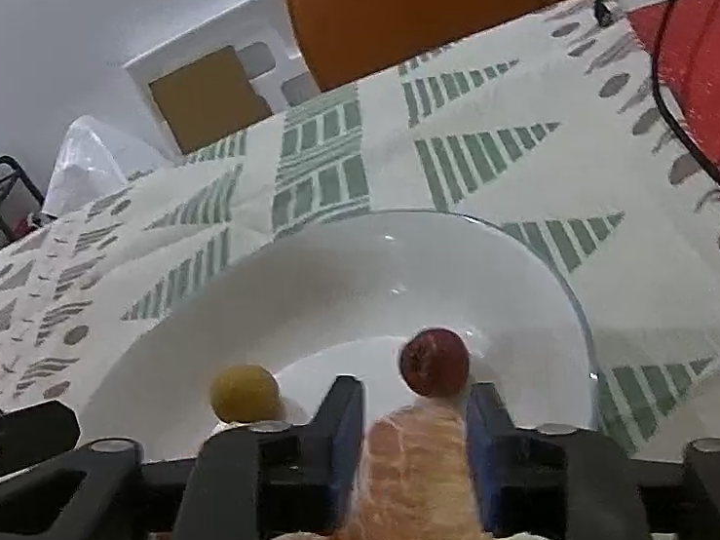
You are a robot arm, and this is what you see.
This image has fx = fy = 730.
Input: I'd like the distance from the camera to the red fruit at (431, 363). A rough figure will do. Answer in a sentence.
Output: Seen from the camera, the red fruit at (431, 363) lies at a depth of 235 mm.
Input: Checking: how far is the white plate at (328, 301) from the yellow-green fruit at (246, 394)? A rough figure will do. Answer in a sentence.
Output: The real-world distance between the white plate at (328, 301) and the yellow-green fruit at (246, 394) is approximately 52 mm.
Input: Planning a pinch grasp on the red fruit at (431, 363): how wide is it? A rough figure will do. Tell me briefly.
Output: Width-wise, the red fruit at (431, 363) comes in at 23 mm.
Input: Please tell me the depth of the white plate as seen from the camera. A rough figure will do. Answer in a sentence.
Output: From the lens, the white plate is about 292 mm away.
